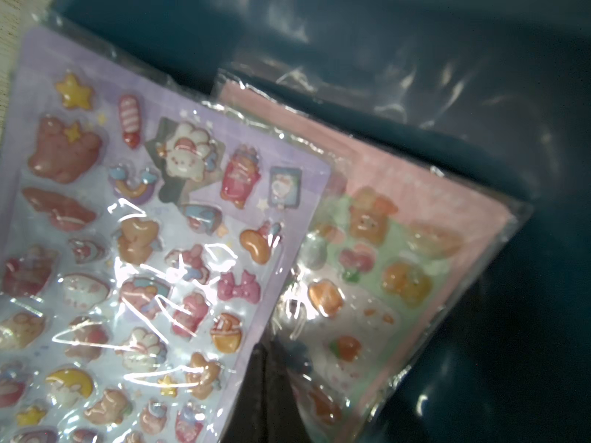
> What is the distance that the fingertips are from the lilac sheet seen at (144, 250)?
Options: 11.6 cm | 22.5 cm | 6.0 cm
6.0 cm
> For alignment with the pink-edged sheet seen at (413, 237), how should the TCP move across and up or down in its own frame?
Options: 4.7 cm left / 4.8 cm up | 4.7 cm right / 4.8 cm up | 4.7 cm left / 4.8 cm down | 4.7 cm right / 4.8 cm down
4.7 cm right / 4.8 cm up
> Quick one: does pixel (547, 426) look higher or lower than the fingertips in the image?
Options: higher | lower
lower
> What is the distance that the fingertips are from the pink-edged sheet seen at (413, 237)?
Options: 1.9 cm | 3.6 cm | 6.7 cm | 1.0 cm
6.7 cm
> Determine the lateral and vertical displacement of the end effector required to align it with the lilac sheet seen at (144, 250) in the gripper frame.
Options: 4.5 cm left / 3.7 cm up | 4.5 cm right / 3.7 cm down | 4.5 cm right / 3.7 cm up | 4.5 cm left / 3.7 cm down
4.5 cm left / 3.7 cm up
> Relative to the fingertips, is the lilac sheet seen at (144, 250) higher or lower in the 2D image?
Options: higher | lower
higher
